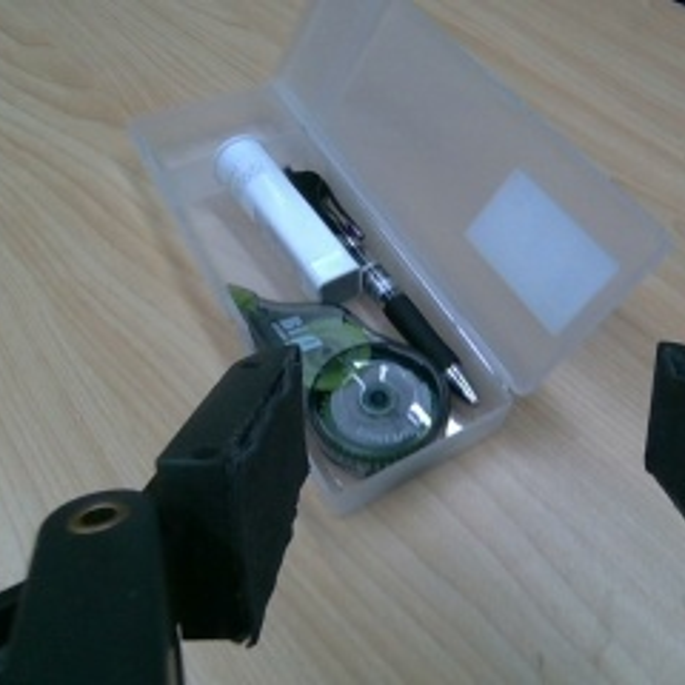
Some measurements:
Q1. I'm curious how wide the white plastic tube at pixel (249, 175) is. In centimeters, please.
A1. Around 1.9 cm, I'd say.

Q2. Who's closer to the camera, the white plastic tube at pixel (249, 175) or the box at pixel (515, 244)?
A2. Should be the box.

Q3. Next, the distance between the black pen at pixel (401, 312) and the white plastic tube at pixel (249, 175). In centimeters, please.
A3. I get 9.3 cm.

Q4. Tell me the distance from the viewpoint to the black pen at pixel (401, 312). In centimeters, please.
A4. The black pen at pixel (401, 312) sits about 24.2 cm away.

